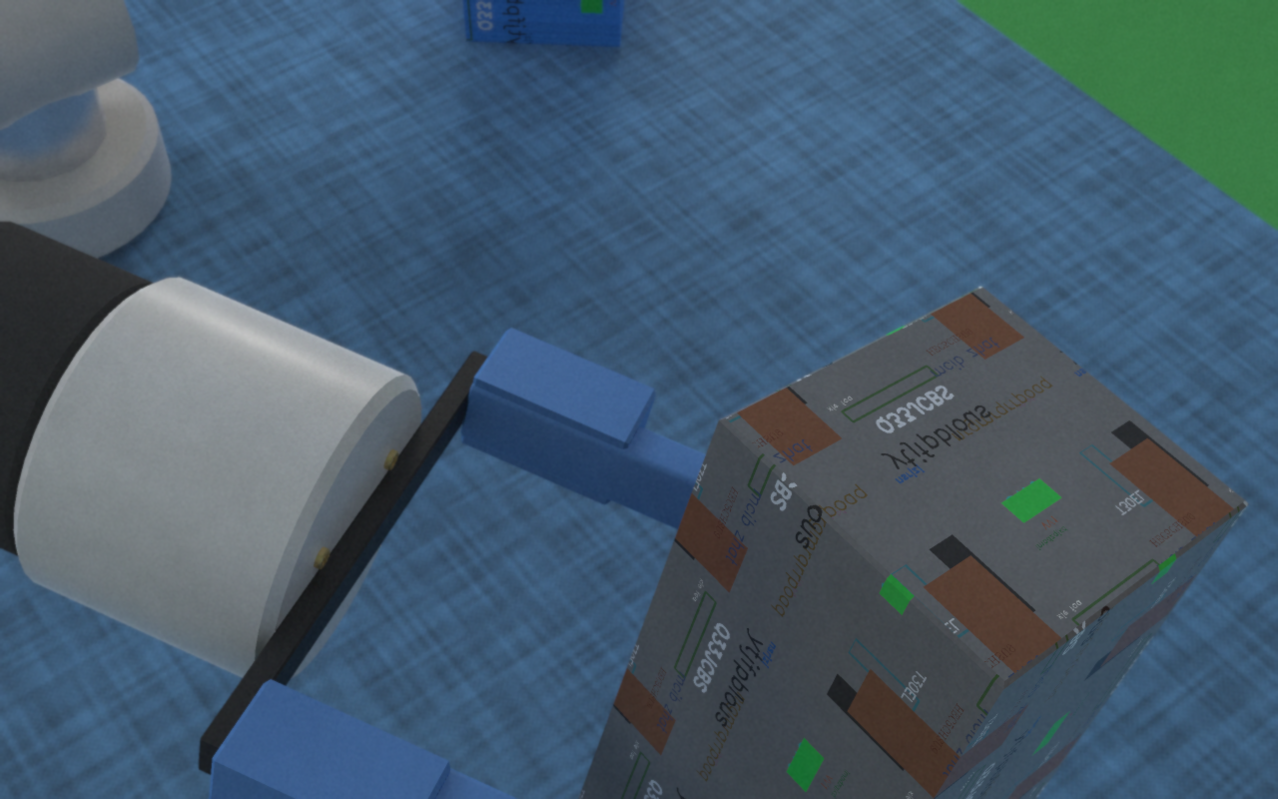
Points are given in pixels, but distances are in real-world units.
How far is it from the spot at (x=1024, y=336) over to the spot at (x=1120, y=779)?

It's about 278 millimetres.

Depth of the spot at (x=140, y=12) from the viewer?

That's 818 millimetres.

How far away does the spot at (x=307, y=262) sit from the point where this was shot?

I'd say 711 millimetres.

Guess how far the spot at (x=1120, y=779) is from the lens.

Depth: 561 millimetres.

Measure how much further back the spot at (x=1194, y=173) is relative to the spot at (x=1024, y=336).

About 414 millimetres.

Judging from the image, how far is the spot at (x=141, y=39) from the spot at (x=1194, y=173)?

About 495 millimetres.

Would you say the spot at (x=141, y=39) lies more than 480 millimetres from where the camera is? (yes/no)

Yes

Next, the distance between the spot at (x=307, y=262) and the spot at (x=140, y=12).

Close to 197 millimetres.

